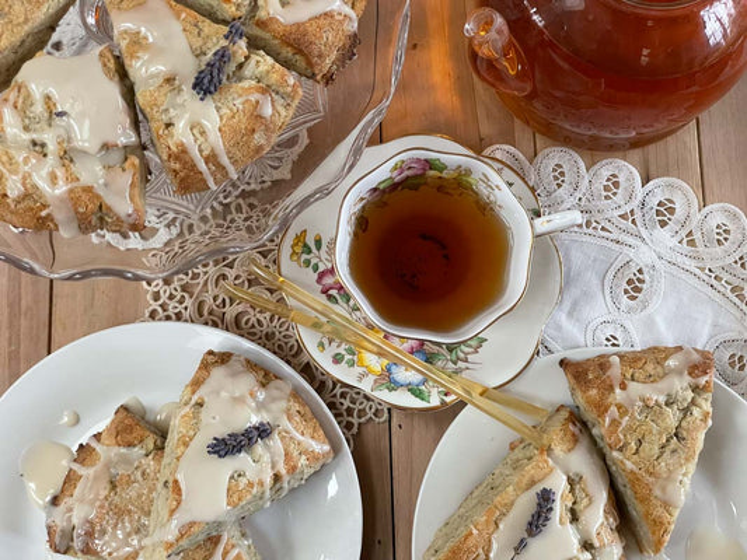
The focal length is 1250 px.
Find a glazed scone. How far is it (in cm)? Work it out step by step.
Pixel: (648, 427)
Opposite edges: (638, 352), (660, 550)
Size in the image = sqrt((660 - 638)^2 + (550 - 352)^2) = 199 px
True size ≈ 9.5 cm
Distance = focal length * true size / size in the image = 1250 * 9.5 / 199 = 59.7 cm
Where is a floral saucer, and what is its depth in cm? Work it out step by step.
Pixel: (460, 357)
Opposite edges: (278, 248), (538, 343)
Size in the image = sqrt((538 - 278)^2 + (343 - 248)^2) = 277 px
True size ≈ 13.8 cm
Distance = focal length * true size / size in the image = 1250 * 13.8 / 277 = 62.3 cm
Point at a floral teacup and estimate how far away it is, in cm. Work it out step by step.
Pixel: (485, 196)
Opposite edges: (339, 216), (575, 224)
Size in the image = sqrt((575 - 339)^2 + (224 - 216)^2) = 236 px
True size ≈ 11.2 cm
Distance = focal length * true size / size in the image = 1250 * 11.2 / 236 = 59.3 cm
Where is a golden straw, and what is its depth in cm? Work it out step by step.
Pixel: (387, 350)
Opposite edges: (224, 286), (541, 434)
Size in the image = sqrt((541 - 224)^2 + (434 - 286)^2) = 350 px
True size ≈ 17.2 cm
Distance = focal length * true size / size in the image = 1250 * 17.2 / 350 = 61.4 cm
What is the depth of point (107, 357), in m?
0.629
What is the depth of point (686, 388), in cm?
58.9
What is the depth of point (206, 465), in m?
0.601
